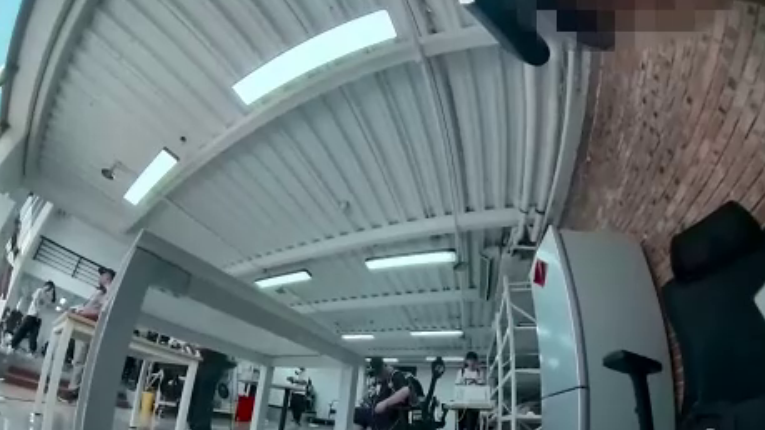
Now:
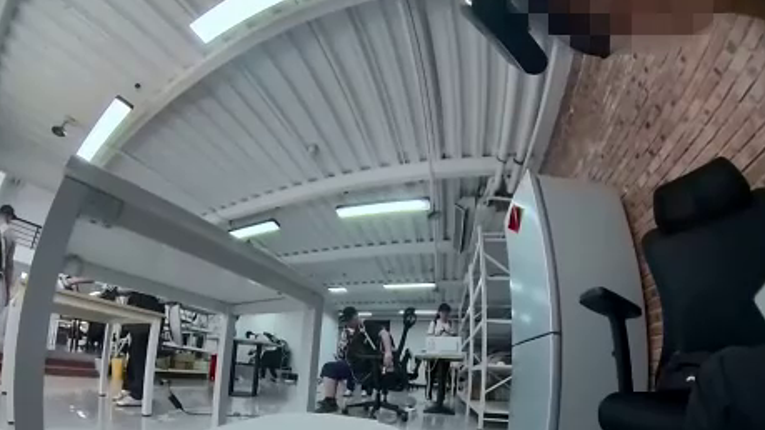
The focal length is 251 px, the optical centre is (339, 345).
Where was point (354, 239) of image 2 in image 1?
[382, 288]
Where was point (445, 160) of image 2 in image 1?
[469, 213]
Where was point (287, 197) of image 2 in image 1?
[319, 249]
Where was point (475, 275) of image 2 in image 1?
[502, 324]
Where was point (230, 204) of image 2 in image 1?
[266, 253]
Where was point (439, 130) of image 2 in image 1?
[462, 185]
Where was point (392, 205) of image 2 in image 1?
[419, 257]
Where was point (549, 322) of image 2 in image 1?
[576, 374]
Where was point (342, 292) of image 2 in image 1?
[369, 339]
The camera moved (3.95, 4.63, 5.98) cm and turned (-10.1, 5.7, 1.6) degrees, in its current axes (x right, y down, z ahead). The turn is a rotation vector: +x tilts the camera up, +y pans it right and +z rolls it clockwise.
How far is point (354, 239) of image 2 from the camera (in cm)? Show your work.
Same point in image 1: (382, 288)
Lens distortion: small
Without the rotation = (382, 288) rotated by (10.1, -5.7, -1.6) degrees = (356, 239)
Shift in x = 356 − 354 = 2 px, too small to triangulate
Estimated depth ≈ 437.4 cm
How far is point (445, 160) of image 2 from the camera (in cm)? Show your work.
Same point in image 1: (469, 213)
Lens distortion: too large to triangulate
Estimated depth ≈ 229.2 cm
